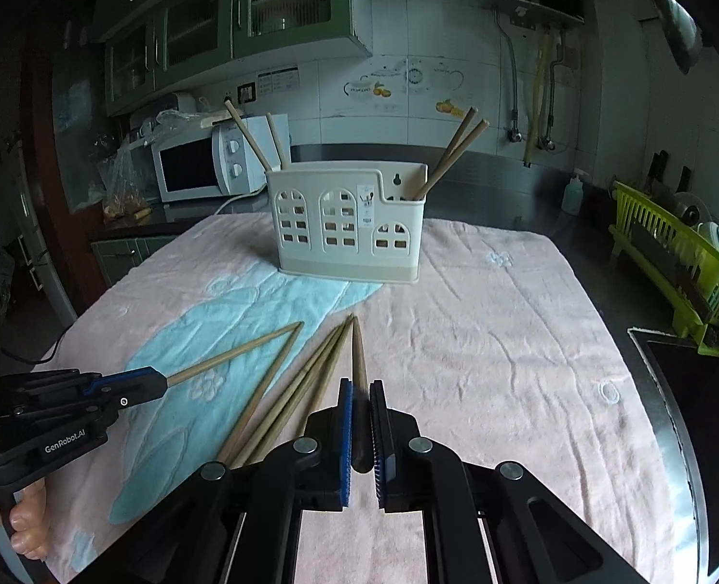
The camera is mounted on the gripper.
The spot at (424, 362) is how far from the camera? Roughly is fine.
0.27 m.
The spot at (330, 215) — depth? Roughly is fine.
0.35 m.
How far is the spot at (153, 211) from me, looking through this camera? Roughly is fine.
0.89 m.
What distance separates the spot at (261, 226) from the camera? Roughly is fine.
0.57 m.
How do the spot at (240, 277) and the spot at (449, 195) compare, which is closer to the camera?
The spot at (240, 277).
How far away does the spot at (287, 197) sit from the point where this was shot? Roughly is fine.
0.35 m.
